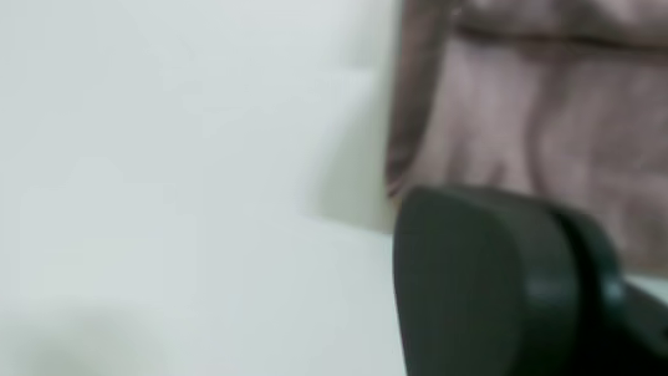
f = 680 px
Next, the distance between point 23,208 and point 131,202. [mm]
That's roughly 38 mm.
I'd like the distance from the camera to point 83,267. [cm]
Around 18.8 cm.
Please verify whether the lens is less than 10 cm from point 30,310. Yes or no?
no
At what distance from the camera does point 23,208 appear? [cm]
Approximately 19.8 cm.
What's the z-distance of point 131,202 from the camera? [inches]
That's 7.6 in.
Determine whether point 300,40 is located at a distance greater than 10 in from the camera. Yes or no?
no
